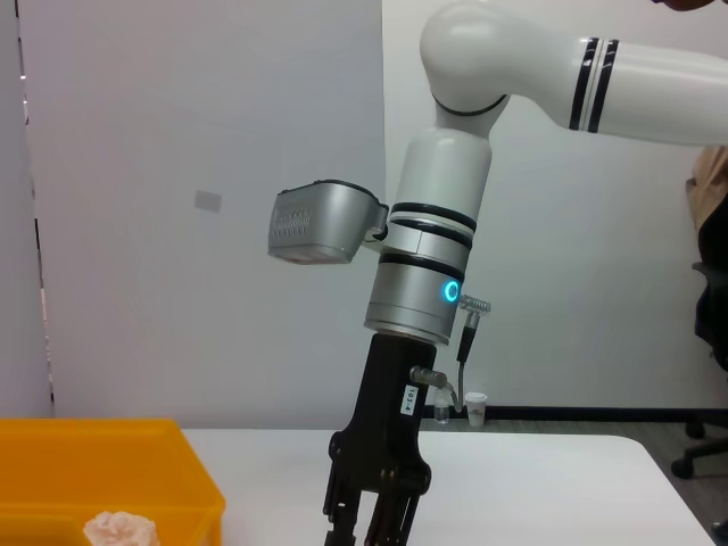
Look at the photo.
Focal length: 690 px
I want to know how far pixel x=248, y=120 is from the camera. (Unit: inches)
30.0
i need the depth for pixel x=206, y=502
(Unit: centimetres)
48.0
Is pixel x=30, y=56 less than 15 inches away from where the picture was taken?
no
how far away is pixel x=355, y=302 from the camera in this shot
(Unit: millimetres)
795
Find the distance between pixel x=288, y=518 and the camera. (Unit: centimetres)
58.3
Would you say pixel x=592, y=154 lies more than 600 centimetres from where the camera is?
no
